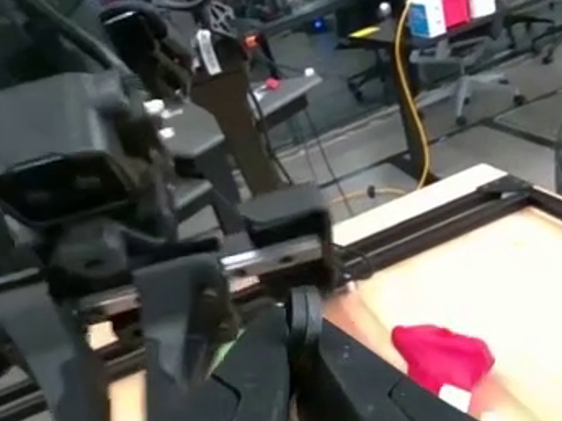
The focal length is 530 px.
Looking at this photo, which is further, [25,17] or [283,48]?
[283,48]

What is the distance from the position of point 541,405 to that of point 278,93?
106.7 centimetres

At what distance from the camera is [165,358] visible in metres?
0.184

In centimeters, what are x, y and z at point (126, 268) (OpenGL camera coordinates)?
(-6.3, -2.4, -21.0)

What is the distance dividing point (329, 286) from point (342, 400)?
0.562 feet

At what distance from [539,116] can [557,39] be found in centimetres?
101.4

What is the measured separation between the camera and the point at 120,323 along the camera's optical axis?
227 mm

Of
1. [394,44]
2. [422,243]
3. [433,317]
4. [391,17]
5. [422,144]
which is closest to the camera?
[433,317]

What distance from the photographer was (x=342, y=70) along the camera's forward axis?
4.209 metres

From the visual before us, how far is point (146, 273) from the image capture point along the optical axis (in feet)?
0.634

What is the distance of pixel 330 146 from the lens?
3.920 meters

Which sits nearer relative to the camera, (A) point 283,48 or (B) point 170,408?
(B) point 170,408

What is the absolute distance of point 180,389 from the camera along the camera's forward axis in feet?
0.603

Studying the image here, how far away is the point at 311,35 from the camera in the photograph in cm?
403.2

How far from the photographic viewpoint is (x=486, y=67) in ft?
12.705

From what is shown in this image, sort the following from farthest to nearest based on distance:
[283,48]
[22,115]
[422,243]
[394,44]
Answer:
[283,48]
[394,44]
[422,243]
[22,115]

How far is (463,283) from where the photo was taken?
0.725m

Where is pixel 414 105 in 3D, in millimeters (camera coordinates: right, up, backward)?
(638, 506, -2629)

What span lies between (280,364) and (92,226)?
5.83 inches

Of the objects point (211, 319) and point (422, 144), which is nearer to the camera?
point (211, 319)

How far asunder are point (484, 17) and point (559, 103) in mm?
1237

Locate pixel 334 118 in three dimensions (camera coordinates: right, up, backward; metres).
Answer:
(0.404, 0.712, -4.186)

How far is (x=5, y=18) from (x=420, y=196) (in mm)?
845
